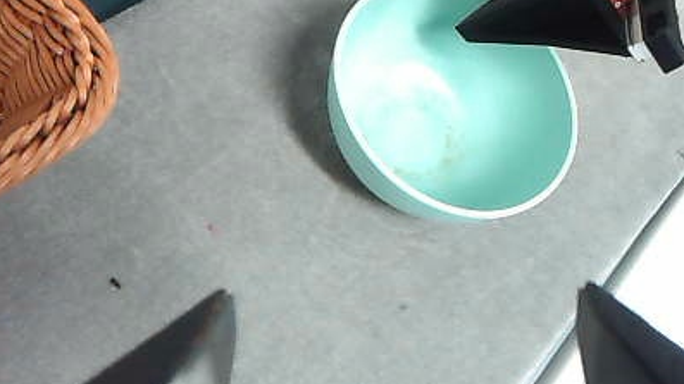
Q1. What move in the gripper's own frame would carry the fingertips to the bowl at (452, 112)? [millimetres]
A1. 21 mm to the right, 67 mm down, 278 mm forward

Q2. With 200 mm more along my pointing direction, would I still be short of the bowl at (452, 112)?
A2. yes

